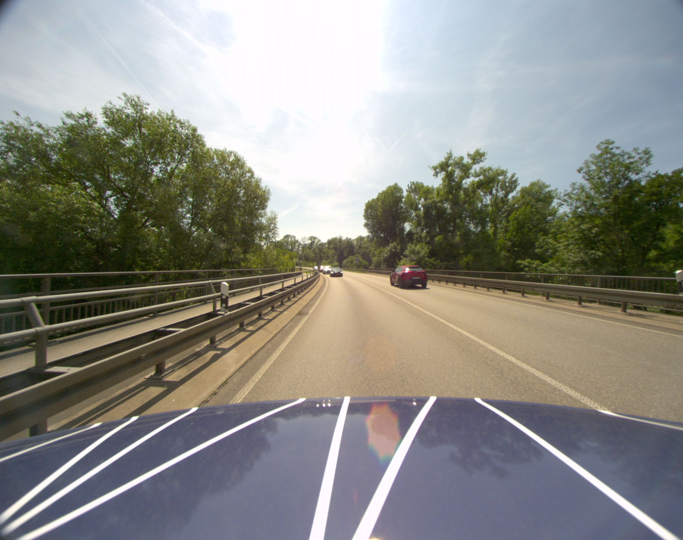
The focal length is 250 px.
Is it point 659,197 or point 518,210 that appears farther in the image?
point 518,210

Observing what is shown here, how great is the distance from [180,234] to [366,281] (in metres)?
18.1

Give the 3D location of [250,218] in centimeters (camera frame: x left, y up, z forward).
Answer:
(817, 461, 2324)

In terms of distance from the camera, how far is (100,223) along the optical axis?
14287 mm

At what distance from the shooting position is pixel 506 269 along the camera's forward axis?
194ft

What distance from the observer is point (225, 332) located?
4.67 meters

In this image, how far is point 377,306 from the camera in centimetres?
1089

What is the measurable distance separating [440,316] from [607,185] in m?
22.2

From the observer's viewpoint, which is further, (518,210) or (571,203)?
(518,210)

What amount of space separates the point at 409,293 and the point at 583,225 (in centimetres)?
2060

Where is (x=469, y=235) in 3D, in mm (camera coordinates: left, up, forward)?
(-26682, 7063, 51981)

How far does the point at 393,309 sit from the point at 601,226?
21.3 meters

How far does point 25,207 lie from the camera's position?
12.1 m

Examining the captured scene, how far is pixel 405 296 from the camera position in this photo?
13671 mm

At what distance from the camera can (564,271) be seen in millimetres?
20742

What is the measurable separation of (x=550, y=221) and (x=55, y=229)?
79.8m

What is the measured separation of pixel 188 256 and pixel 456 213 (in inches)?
2212

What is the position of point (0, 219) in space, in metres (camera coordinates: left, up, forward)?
(14.73, 2.17, 11.40)

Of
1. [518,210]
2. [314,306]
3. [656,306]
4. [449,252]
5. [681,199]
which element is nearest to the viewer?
[656,306]

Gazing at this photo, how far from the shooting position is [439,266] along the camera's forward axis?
52.1 meters

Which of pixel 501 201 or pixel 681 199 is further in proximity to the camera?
pixel 501 201

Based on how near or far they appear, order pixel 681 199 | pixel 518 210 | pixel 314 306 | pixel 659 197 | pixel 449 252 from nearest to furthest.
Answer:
pixel 314 306, pixel 681 199, pixel 659 197, pixel 449 252, pixel 518 210

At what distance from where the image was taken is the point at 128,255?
1819 centimetres
